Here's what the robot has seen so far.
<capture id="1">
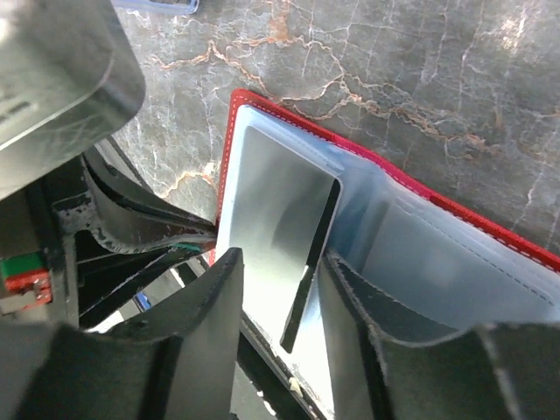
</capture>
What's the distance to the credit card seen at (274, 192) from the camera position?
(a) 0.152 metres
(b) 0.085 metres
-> a
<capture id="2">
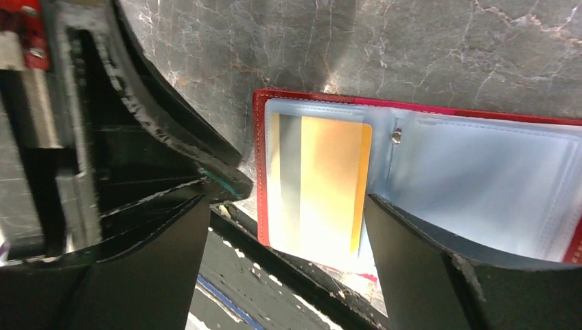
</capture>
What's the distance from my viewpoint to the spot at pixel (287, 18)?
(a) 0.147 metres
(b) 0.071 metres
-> a
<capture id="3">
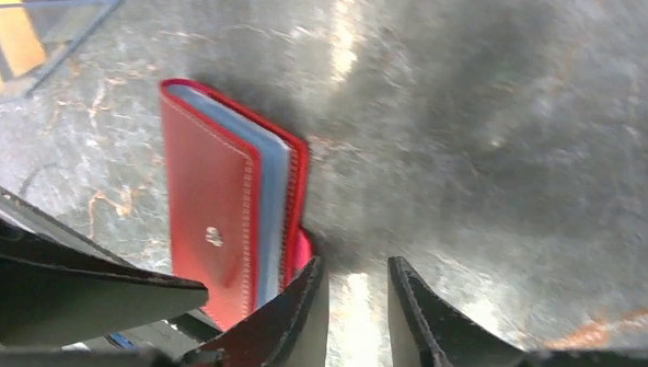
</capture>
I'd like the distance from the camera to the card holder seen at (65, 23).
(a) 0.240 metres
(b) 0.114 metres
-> a
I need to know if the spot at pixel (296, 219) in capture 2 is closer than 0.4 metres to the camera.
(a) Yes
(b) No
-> a
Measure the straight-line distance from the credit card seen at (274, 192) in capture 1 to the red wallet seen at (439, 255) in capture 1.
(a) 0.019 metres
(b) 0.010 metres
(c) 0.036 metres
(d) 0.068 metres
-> d
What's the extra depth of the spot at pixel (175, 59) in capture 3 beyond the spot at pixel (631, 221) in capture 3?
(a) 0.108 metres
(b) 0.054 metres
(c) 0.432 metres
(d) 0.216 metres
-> a
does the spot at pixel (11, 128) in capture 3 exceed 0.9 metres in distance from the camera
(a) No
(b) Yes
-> a
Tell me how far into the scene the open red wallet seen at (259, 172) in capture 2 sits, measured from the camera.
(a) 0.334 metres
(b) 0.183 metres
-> b
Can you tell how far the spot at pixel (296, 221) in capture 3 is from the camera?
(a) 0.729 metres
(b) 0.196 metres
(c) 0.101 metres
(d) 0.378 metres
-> b
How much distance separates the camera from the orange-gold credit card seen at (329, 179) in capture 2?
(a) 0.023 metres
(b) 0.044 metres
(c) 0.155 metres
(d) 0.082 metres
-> c
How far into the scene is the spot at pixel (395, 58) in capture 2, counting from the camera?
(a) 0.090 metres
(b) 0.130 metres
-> b
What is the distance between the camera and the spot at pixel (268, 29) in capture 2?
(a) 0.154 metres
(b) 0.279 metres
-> a
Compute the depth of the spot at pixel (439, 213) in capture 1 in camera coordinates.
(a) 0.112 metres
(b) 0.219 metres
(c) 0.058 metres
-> a
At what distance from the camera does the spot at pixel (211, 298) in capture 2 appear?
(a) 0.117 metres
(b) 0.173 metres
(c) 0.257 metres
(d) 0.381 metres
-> c
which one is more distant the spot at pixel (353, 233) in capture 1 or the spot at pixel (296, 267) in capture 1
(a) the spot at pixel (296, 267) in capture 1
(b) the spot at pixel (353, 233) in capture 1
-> a
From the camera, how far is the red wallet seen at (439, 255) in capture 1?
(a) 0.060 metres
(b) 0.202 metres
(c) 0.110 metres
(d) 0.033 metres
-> c
